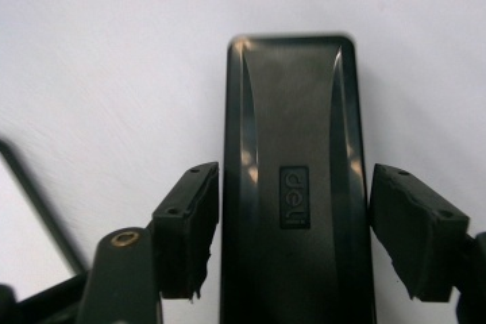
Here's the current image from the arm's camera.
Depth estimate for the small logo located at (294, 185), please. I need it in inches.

3.1 inches.

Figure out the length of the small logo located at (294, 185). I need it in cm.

1.7 centimeters.

